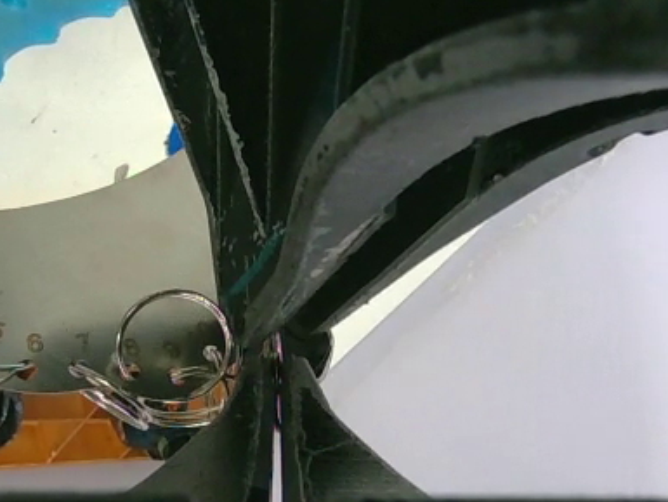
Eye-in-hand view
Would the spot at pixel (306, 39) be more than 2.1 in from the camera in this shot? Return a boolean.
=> True
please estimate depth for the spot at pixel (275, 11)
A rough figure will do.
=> About 4 in.
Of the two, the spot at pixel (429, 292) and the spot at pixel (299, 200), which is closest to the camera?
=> The spot at pixel (299, 200).
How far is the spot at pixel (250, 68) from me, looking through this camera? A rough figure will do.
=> About 4 in.
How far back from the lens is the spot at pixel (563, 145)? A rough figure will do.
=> About 3 in.
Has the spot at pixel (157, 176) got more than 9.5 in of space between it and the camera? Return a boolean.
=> False
